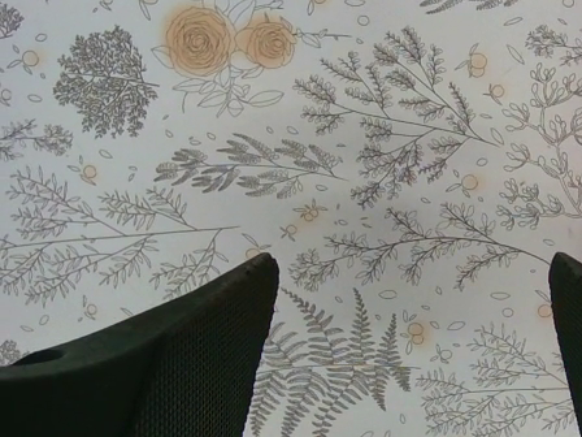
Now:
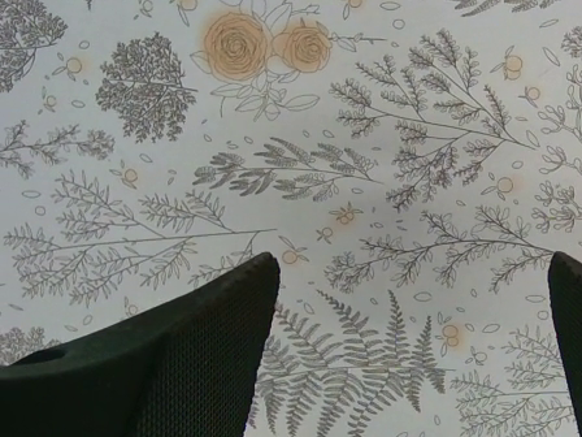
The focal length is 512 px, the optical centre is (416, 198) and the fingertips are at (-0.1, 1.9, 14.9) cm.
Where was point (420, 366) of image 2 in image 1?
[385, 364]
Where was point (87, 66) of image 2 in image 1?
[44, 60]
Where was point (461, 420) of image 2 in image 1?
[427, 418]
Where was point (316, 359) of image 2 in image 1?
[280, 358]
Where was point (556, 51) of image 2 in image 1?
[520, 49]
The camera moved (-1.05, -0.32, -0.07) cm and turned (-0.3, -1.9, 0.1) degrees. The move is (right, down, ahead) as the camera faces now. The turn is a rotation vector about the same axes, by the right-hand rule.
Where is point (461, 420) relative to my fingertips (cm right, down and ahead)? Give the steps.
Match in image 1: (427, 418)
Lens distortion: small
With the camera's turn undone = (427, 418) rotated by (0.3, 1.9, -0.1) degrees = (444, 415)
Parallax in x = 444 - 461 = -17 px
Pixels from centre = 444 - 416 = 28 px
Depth = (focal length * move right - pixels from centre * move ahead) / parallax = (512 * (-1.05) - 28 * (-0.07)) / (-17) = (-537.6 - (-1.96)) / (-17) = -535.64 / (-17) = 31.5 cm
Right of the camera = (x - centre x) * depth / focal length = (461 - 416) * 31.5 / 512 = 2.8 cm
Down from the camera = (y - centre y) * depth / focal length = (420 - 198) * 31.5 / 512 = 13.7 cm
From the fingertips = (right, down, depth) - fingertips = (2.8, 13.7, 31.5) - (-0.1, 1.9, 14.9) = (2.9, 11.8, 16.6) cm
Is that point where the fingertips would close? no
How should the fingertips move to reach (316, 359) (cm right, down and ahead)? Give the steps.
Match in image 1: (280, 358)
Lens distortion: small
With the camera's turn undone = (280, 358) rotated by (0.3, 1.9, -0.1) degrees = (299, 354)
Parallax in x = 299 - 316 = -17 px
Pixels from centre = 299 - 416 = -117 px
Depth = (focal length * move right - pixels from centre * move ahead) / parallax = (512 * (-1.05) - (-117) * (-0.07)) / (-17) = (-537.6 - 8.19) / (-17) = -545.79 / (-17) = 32.1 cm
Right of the camera = (x - centre x) * depth / focal length = (316 - 416) * 32.1 / 512 = -6.3 cm
Down from the camera = (y - centre y) * depth / focal length = (359 - 198) * 32.1 / 512 = 10.1 cm
From the fingertips = (right, down, depth) - fingertips = (-6.3, 10.1, 32.1) - (-0.1, 1.9, 14.9) = (-6.2, 8.2, 17.2) cm
Is that point where the fingertips would close? no
